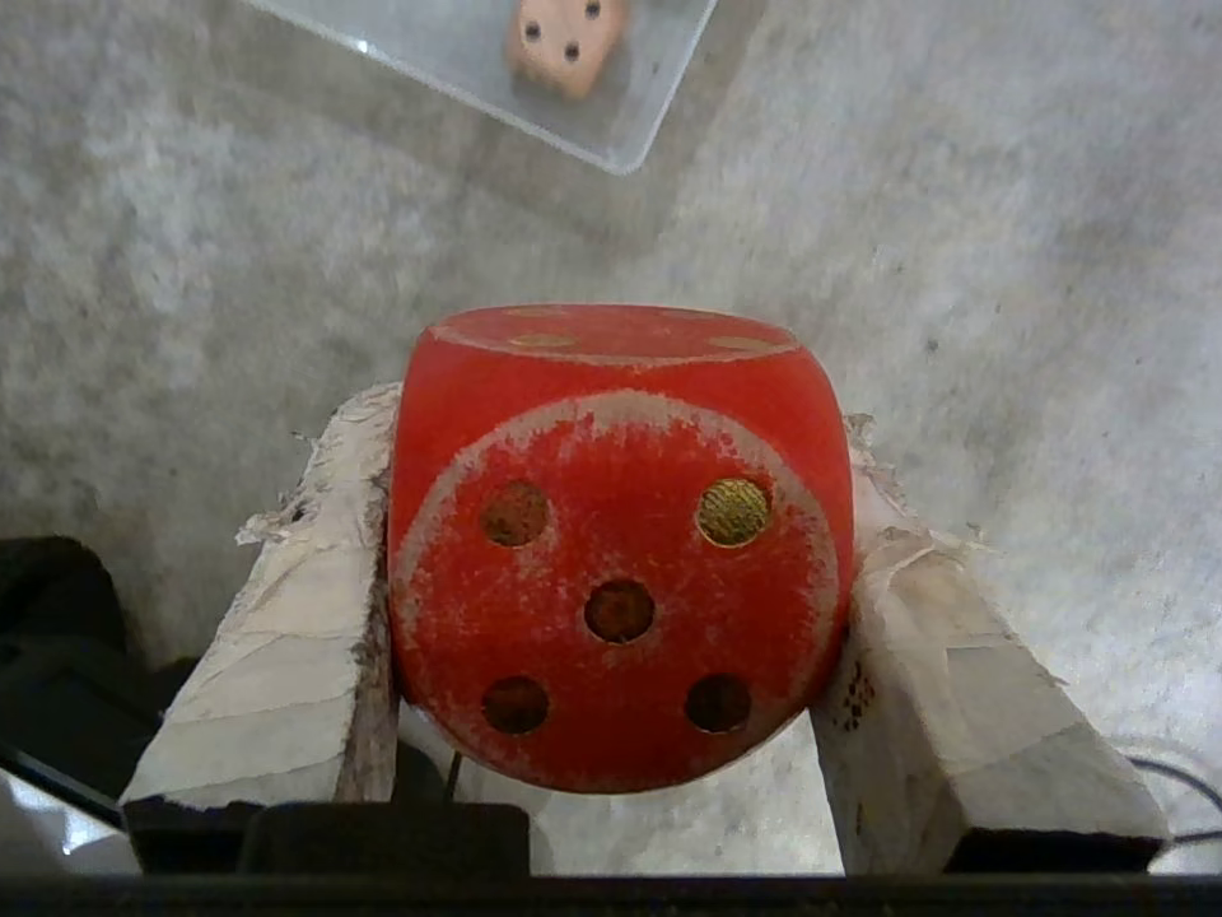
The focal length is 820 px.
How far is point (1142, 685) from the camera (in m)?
0.525
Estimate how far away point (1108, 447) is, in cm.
48.0
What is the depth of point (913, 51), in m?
0.429
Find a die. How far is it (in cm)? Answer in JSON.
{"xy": [556, 49], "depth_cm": 39.1}
